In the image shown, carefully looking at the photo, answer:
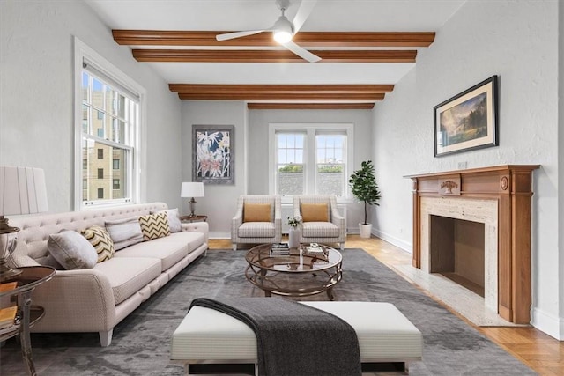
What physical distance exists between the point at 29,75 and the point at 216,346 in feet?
8.48

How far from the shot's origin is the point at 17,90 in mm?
2279

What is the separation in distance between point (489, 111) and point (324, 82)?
3.17 meters

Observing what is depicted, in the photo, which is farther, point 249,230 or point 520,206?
point 249,230

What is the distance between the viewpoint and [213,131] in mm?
6164

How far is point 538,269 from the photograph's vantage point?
2.27 meters

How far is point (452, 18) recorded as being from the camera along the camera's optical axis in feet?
10.9

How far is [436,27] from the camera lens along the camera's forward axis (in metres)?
3.60

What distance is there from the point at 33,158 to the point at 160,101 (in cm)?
303

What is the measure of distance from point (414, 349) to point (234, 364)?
884mm

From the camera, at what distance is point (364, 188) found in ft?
20.2

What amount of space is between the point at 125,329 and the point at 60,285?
61 centimetres

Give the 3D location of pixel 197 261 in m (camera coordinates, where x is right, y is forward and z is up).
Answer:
(-1.20, 4.23, -1.06)

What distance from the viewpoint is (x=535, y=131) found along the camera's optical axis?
229 centimetres

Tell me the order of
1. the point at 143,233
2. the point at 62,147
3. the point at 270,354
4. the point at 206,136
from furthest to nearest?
1. the point at 206,136
2. the point at 143,233
3. the point at 62,147
4. the point at 270,354

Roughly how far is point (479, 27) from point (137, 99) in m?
4.32

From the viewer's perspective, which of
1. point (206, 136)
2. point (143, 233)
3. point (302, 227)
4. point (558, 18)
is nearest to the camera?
point (558, 18)

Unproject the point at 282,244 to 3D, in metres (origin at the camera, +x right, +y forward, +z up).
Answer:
(0.01, 3.53, -0.67)

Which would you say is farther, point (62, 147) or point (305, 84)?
point (305, 84)

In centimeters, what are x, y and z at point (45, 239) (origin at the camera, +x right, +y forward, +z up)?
(-185, 232, -41)

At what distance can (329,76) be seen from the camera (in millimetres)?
5105

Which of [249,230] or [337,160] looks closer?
[249,230]

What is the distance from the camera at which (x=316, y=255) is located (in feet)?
10.5
